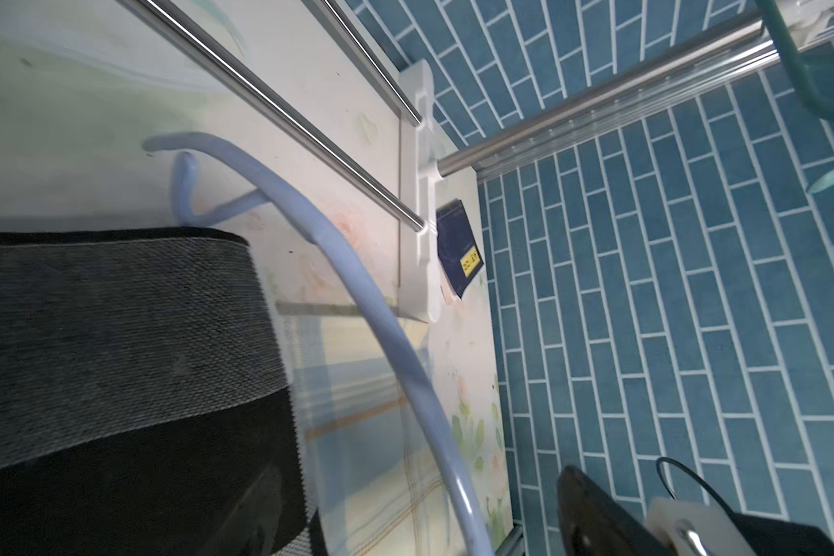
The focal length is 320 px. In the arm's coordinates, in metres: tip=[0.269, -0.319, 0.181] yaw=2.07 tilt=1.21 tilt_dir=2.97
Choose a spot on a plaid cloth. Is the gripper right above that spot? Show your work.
Plaid cloth: at (375, 481)
Where the gripper would land: (206, 452)
Error right in the image ≈ 0.175 m
Error up in the image ≈ -0.038 m
Image right, in the arm's axes = (cos(yaw), sin(yaw)) = (cos(2.07), sin(2.07)) = (-0.479, 0.878)
Image up, in the arm's axes = (-sin(yaw), cos(yaw)) = (-0.878, -0.479)
Move = error right · image right + error up · image up = 0.175 · (-0.479, 0.878) + (-0.038) · (-0.878, -0.479) = (-0.050, 0.172) m
New position = tip + move = (0.269, -0.319) + (-0.050, 0.172) = (0.219, -0.147) m
Length of the move = √((-0.050)² + 0.172²) = 0.179 m
Lined up (within 0.02 m)? 0.179 ≥ 0.02, so no
